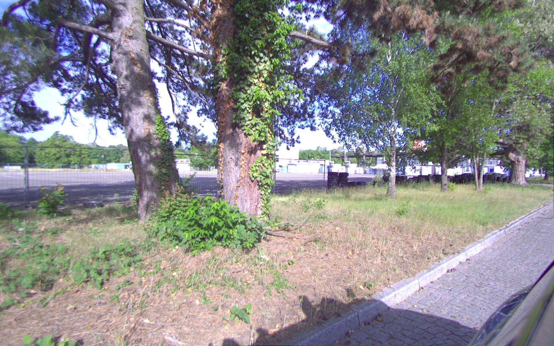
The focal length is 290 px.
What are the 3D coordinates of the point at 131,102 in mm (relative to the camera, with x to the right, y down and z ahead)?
(-2816, -1276, 5674)

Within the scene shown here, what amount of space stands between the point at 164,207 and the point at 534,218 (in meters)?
11.9

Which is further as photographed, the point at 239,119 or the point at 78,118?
the point at 78,118

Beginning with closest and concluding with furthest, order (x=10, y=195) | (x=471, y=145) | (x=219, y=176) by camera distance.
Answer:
(x=219, y=176)
(x=10, y=195)
(x=471, y=145)

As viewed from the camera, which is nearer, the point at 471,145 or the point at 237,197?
the point at 237,197

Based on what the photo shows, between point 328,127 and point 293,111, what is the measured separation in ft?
6.82

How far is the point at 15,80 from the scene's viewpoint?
772 centimetres

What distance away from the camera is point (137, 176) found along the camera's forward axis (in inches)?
223

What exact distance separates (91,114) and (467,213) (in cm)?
1332

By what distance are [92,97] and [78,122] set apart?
201cm

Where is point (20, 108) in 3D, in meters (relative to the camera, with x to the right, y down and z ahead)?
(-8.47, -1.96, 9.60)

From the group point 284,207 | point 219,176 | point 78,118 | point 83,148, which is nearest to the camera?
point 219,176

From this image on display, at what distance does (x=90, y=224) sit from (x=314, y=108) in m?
8.07

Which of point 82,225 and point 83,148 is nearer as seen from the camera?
point 82,225

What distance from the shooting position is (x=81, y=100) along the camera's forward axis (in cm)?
1270

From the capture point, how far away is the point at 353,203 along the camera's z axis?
9.21 meters

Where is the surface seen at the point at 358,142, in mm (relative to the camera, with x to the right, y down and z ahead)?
(3928, -1234, 13218)

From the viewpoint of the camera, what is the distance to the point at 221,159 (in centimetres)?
477

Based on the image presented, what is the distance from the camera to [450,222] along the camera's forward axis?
21.6 ft

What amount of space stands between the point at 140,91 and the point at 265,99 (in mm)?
2870

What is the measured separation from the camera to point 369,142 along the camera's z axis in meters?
14.9

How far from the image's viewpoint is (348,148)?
44.8ft

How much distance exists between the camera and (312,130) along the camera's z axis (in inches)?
494
